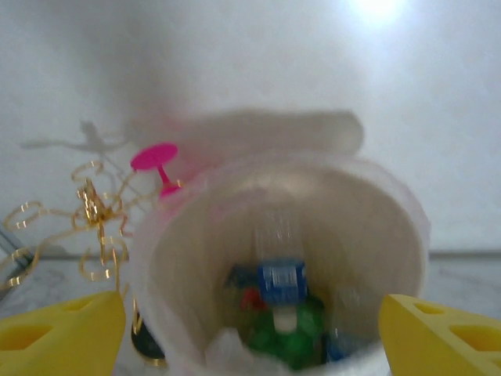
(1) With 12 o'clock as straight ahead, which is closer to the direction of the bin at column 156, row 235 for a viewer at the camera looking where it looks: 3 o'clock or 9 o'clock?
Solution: 9 o'clock
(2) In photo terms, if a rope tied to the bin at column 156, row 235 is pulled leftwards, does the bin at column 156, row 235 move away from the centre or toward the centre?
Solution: away from the centre
